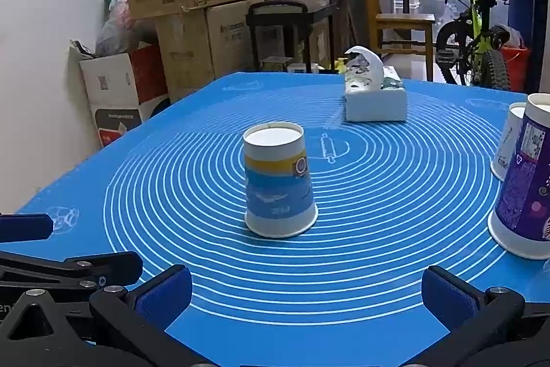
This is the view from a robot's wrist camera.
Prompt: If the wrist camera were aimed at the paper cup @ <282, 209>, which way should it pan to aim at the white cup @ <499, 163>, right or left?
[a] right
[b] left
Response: [a] right

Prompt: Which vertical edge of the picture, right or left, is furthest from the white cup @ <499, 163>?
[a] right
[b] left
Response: [b] left

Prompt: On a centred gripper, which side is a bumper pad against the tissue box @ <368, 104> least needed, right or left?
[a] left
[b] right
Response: [a] left

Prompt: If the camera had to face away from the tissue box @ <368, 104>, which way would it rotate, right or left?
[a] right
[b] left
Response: [b] left

